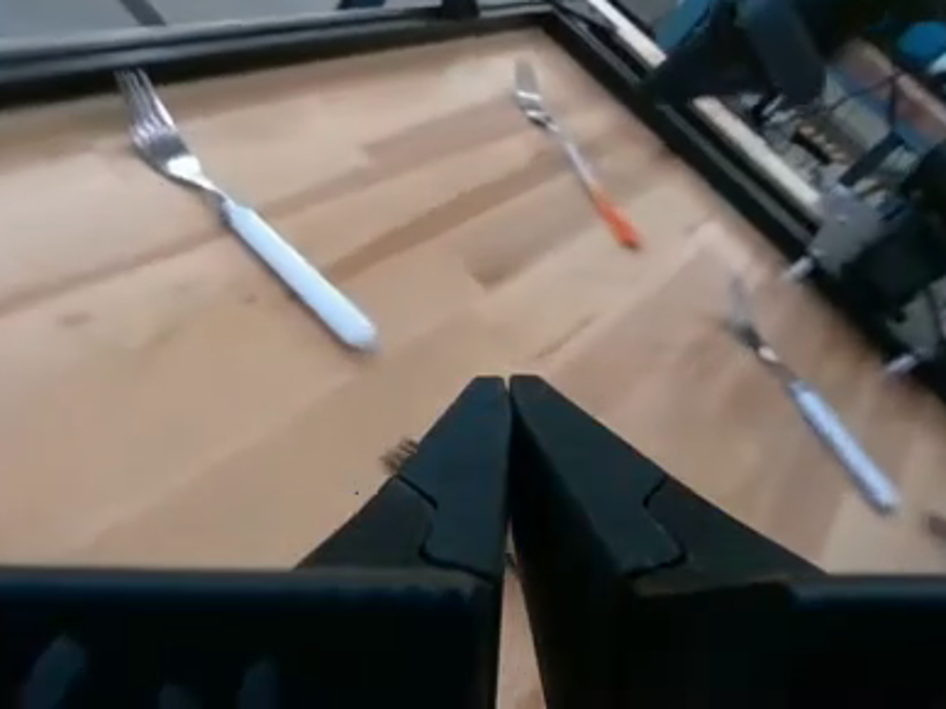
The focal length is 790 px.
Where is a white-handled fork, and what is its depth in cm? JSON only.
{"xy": [162, 149], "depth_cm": 37.3}
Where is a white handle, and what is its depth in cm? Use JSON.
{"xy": [293, 269], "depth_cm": 36.2}
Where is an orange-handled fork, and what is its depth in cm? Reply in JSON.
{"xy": [525, 84], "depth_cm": 62.8}
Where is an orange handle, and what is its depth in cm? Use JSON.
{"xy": [622, 230], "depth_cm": 55.1}
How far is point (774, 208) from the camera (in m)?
0.673
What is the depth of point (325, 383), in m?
0.336
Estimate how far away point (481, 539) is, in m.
0.063
